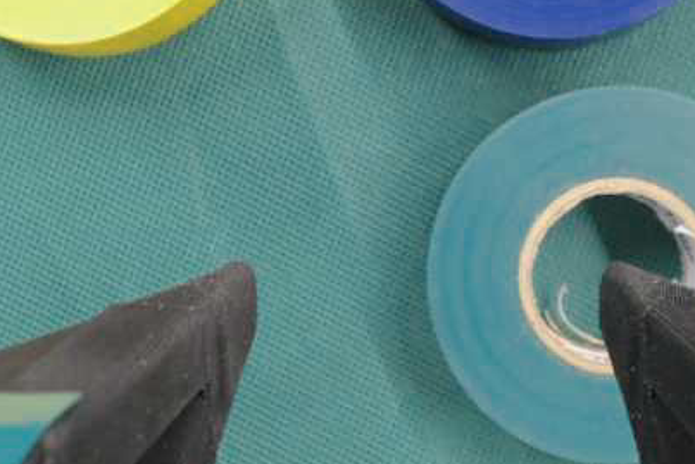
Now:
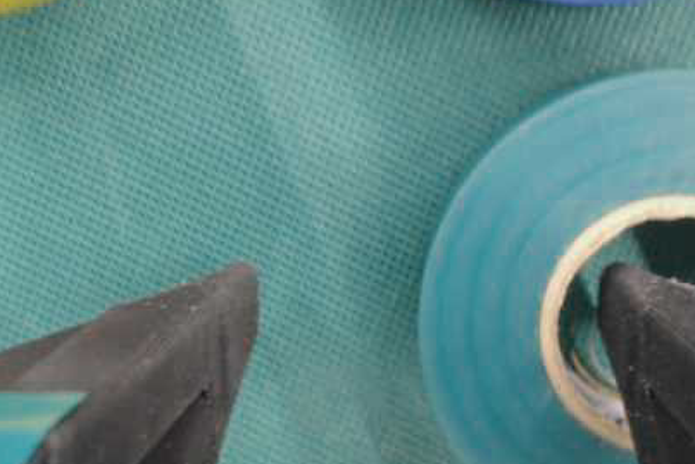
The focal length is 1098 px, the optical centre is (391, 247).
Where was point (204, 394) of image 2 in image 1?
on the gripper
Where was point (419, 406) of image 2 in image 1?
[428, 356]
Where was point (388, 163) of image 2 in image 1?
[405, 165]
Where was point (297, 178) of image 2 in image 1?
[335, 177]
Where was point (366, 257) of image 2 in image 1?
[387, 238]
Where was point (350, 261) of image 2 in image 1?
[375, 241]
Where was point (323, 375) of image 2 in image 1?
[353, 331]
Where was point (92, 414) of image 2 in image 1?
on the gripper
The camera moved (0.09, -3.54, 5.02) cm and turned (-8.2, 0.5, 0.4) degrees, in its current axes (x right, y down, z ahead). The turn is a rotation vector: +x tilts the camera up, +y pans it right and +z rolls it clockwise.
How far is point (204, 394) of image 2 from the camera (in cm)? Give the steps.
Match in image 1: it moves with the camera, so can't triangulate
Depth by eye ≈ 14.3 cm
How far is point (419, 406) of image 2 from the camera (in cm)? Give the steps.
Match in image 1: (428, 356)
Lens distortion: small
With the camera's turn undone = (428, 356) rotated by (8.2, -0.5, -0.4) degrees = (418, 198)
Disparity in y = 198 - 406 = -208 px
Pixels from centre = 198 - 247 = -49 px
Depth = (focal length * move down - pixels from centre * move ahead) / disparity = (1098 * (-3.54) - (-49) * 5.02) / (-208) = (-3886.92 - (-245.98)) / (-208) = -3640.94 / (-208) = 17.5 cm
